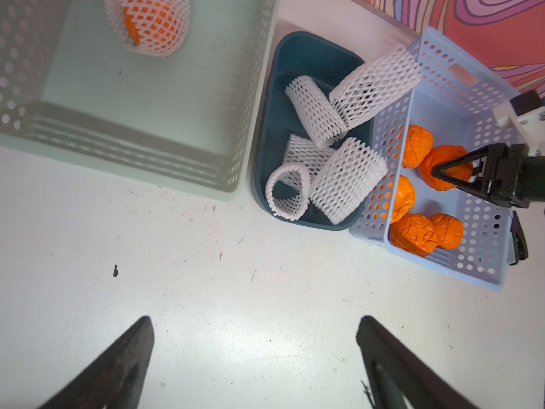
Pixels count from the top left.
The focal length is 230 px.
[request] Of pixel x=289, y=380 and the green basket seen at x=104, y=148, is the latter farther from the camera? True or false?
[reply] false
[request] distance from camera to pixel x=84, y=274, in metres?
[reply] 0.258
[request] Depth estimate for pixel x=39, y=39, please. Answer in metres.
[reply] 0.227
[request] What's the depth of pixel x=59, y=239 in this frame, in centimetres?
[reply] 25.0
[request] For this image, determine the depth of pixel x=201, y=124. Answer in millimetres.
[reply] 315
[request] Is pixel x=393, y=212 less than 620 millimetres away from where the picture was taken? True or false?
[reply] true
